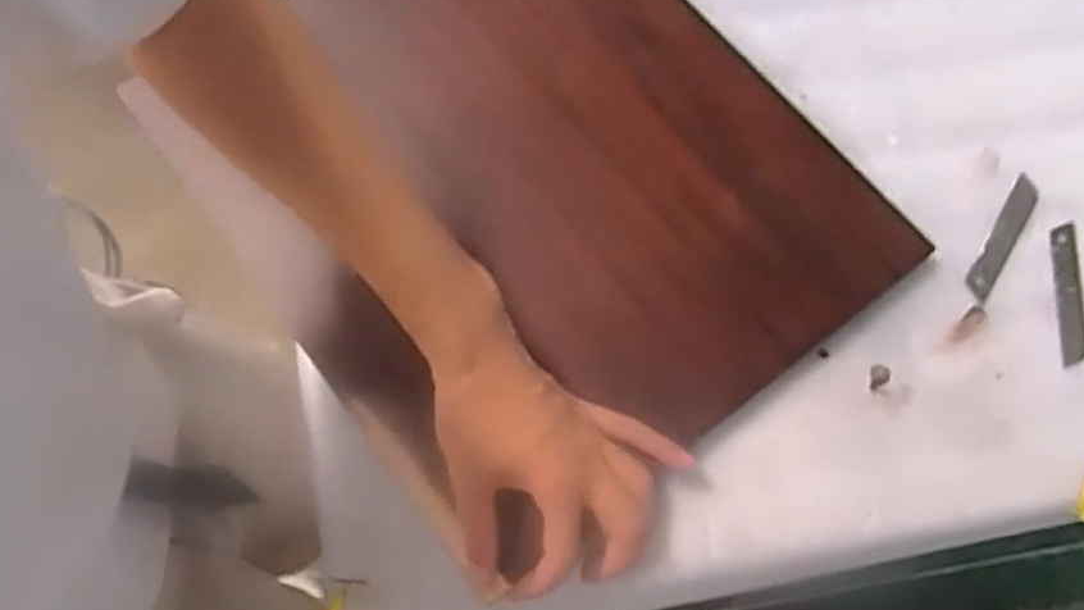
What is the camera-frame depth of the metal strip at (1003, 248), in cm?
56.1
